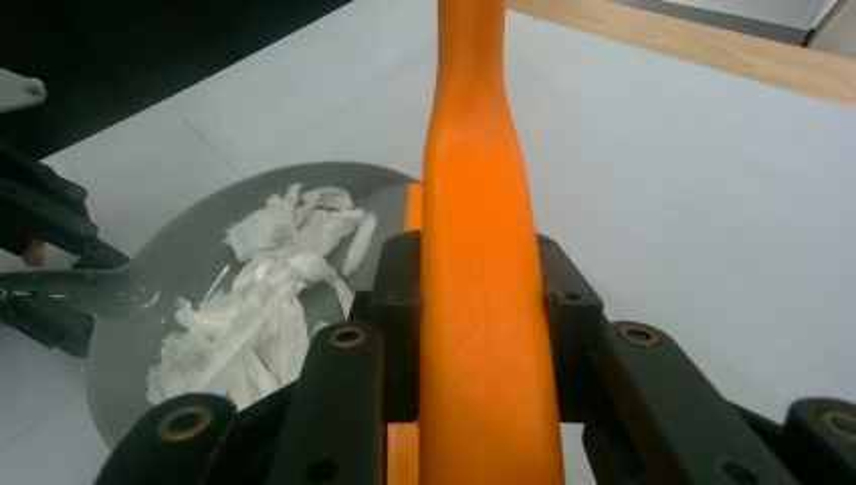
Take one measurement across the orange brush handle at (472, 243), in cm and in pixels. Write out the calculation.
True size: about 2.3 cm
Edges: (420, 245), (535, 241)
Apparent size = sqrt((535 - 420)^2 + (245 - 241)^2) = 115 px
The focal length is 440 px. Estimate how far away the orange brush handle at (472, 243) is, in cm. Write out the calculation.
Distance = focal length * true size / apparent size = 440 * 2.3 / 115 = 8.8 cm
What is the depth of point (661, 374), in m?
0.063
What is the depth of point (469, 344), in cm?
7.7
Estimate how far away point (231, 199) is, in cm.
24.6
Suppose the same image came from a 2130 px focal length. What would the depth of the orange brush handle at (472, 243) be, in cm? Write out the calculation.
Distance = focal length * true size / apparent size = 2130 * 2.3 / 115 = 42.6 cm
